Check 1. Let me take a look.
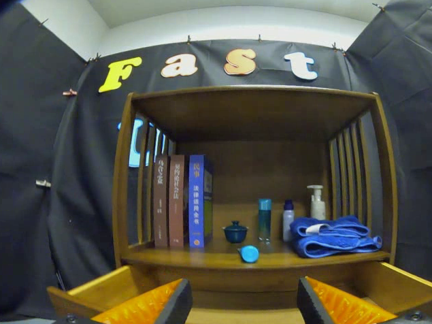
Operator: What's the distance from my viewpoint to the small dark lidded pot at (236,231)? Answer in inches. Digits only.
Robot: 22.6
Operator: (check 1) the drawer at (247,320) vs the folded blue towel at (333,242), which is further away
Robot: folded blue towel
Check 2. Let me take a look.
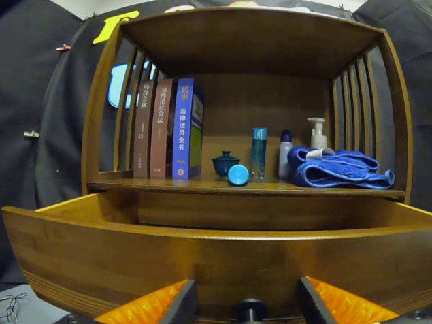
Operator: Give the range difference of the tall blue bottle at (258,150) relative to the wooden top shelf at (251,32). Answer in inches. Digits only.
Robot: 5.6
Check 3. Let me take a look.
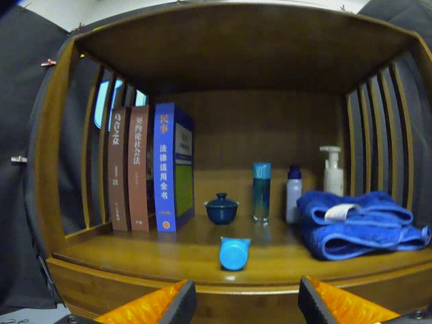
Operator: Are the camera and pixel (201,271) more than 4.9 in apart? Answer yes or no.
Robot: Yes.
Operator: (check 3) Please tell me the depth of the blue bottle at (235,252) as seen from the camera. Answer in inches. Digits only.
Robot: 8.7
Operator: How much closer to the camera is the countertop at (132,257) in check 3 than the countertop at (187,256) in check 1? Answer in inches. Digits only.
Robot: 6.8
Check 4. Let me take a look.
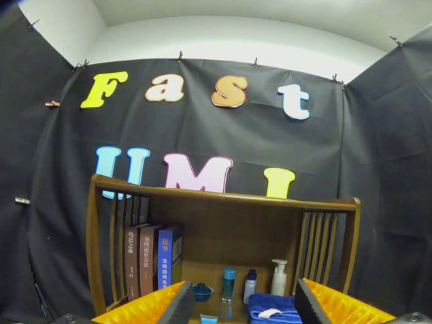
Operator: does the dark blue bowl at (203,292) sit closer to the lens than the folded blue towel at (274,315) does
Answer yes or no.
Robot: No.
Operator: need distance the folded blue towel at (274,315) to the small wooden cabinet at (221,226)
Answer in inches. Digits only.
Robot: 15.0
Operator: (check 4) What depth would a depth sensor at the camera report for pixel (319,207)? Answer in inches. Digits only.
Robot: 14.7
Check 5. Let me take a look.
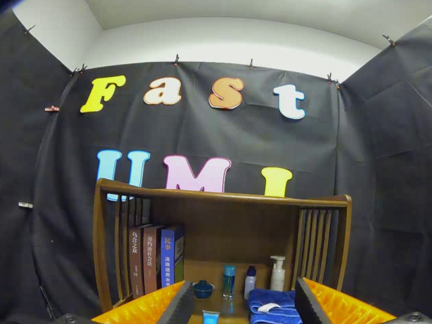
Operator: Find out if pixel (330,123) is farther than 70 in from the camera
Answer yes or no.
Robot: No.
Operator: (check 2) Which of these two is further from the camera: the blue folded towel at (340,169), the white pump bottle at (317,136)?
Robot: white pump bottle
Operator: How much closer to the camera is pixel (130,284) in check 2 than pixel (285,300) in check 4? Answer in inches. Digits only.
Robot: 12.7
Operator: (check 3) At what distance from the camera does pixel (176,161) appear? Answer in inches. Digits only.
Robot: 16.6
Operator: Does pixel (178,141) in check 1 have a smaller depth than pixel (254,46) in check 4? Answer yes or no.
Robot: Yes.
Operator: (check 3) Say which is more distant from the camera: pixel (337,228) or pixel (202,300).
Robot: pixel (337,228)
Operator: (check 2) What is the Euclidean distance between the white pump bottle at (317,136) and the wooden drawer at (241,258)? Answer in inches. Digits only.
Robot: 19.6
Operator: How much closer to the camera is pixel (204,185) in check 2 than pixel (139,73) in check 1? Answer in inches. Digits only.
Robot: 37.5
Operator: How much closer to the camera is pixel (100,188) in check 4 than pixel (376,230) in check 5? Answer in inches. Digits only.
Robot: 13.6
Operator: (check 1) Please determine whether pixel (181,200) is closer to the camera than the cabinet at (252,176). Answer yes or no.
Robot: Yes.
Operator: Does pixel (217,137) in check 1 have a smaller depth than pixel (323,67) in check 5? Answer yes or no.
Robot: Yes.
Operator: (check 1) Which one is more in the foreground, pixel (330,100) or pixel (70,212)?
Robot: pixel (330,100)
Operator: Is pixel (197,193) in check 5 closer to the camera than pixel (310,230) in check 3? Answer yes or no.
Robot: No.
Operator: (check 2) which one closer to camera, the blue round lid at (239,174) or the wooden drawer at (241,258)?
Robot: wooden drawer
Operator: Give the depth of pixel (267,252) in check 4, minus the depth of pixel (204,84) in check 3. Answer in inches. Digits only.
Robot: 6.2
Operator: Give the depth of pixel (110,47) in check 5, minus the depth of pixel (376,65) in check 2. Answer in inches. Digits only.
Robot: 26.5
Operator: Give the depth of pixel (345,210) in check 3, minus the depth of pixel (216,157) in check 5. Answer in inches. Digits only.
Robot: -33.3
